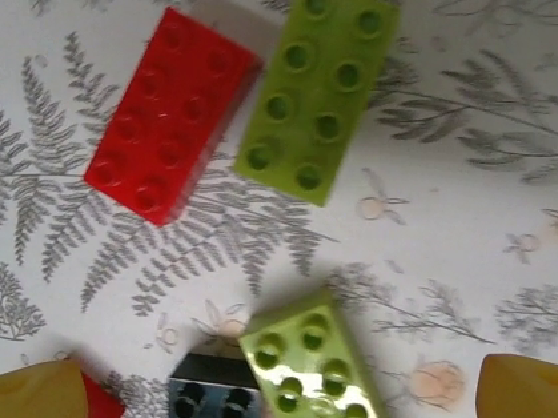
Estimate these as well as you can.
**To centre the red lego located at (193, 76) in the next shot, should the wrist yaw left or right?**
Left.

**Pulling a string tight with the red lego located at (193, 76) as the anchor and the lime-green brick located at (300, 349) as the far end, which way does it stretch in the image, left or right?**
Right.

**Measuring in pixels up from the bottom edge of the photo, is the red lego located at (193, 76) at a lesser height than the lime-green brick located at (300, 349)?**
No.

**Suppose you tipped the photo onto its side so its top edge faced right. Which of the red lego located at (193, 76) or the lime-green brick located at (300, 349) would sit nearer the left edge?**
The lime-green brick.

